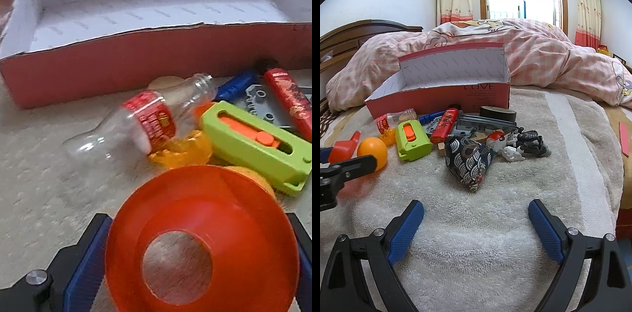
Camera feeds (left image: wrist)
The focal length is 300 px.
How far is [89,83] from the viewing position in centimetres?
20.4

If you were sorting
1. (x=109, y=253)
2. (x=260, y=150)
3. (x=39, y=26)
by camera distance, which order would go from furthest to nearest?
(x=39, y=26), (x=260, y=150), (x=109, y=253)

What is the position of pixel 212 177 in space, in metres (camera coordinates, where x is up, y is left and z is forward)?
(-0.007, -0.019, 0.103)

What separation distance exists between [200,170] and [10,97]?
18.8cm

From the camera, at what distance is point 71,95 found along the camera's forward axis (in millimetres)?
208

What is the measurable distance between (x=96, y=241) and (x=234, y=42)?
0.163 metres

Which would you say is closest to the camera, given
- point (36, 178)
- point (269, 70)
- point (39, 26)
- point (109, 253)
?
point (109, 253)

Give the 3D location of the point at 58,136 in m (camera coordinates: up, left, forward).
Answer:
(0.012, 0.065, 0.191)

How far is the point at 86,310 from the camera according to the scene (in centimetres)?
8.5

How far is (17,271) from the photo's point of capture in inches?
5.25

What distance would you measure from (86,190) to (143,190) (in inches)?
2.50

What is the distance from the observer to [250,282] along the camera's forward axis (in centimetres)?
8.4

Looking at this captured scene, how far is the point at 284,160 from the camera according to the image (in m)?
0.143

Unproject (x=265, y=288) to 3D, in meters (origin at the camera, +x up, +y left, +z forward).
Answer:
(-0.042, -0.033, 0.083)

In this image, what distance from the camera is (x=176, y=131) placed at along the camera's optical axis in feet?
0.556

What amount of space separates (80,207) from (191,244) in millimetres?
62

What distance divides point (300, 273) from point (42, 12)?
0.340 m

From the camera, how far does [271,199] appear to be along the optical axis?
0.305 ft

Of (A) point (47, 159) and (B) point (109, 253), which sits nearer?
(B) point (109, 253)

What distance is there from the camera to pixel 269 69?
0.652 feet

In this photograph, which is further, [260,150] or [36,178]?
[36,178]

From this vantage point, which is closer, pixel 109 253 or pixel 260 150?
pixel 109 253

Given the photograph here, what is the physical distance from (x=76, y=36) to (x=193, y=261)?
0.738 ft
